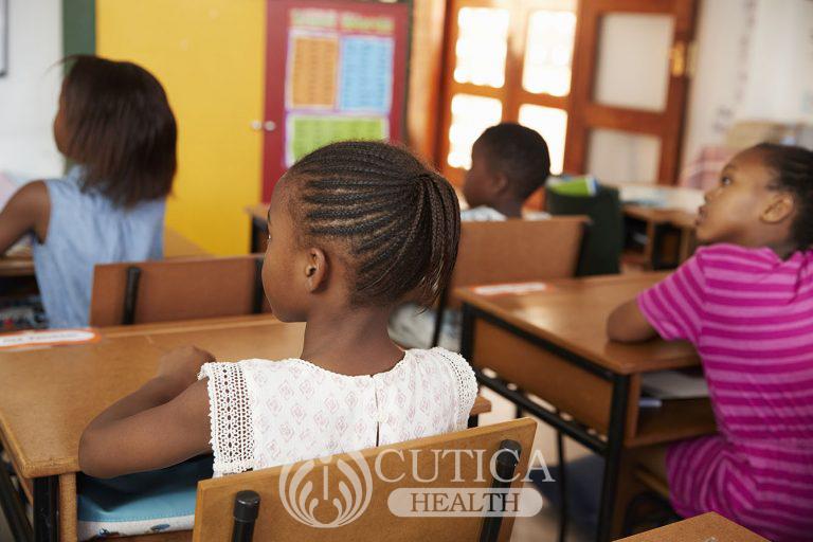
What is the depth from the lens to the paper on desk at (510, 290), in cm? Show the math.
Edges: (472, 291), (549, 286)
Actual size across the line of sight ~ 20.3 cm
Size in the image = sqrt((549 - 472)**2 + (291 - 286)**2) = 77 px
Focal length ~ 920 px
Depth = focal length * actual size / size in the image = 920 * 20.3 / 77 = 242.5 cm
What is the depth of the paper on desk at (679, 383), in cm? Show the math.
Edges: (641, 385), (706, 384)
Actual size across the line of sight ~ 16.1 cm
Size in the image = sqrt((706 - 641)**2 + (385 - 384)**2) = 65 px
Depth = focal length * actual size / size in the image = 920 * 16.1 / 65 = 227.9 cm
